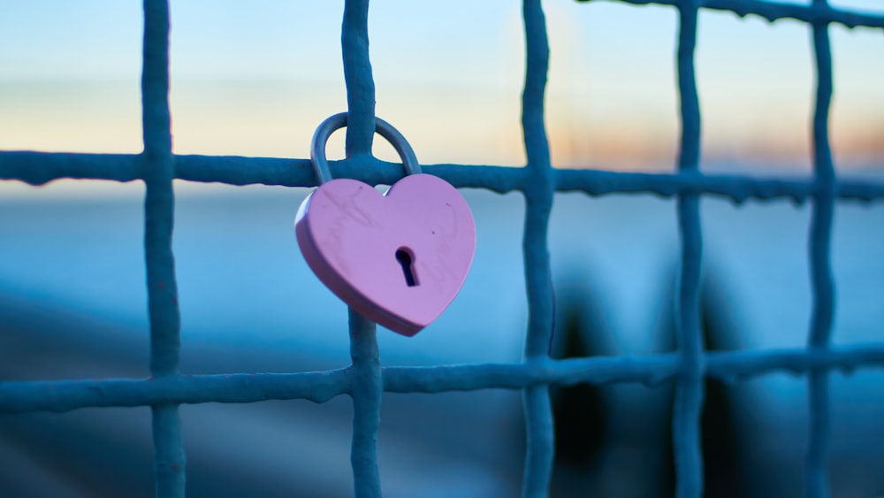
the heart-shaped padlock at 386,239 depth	0.263 m
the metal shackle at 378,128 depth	0.287 m
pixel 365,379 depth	0.285 m
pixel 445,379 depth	0.297 m
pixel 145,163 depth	0.265 m
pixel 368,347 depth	0.285 m
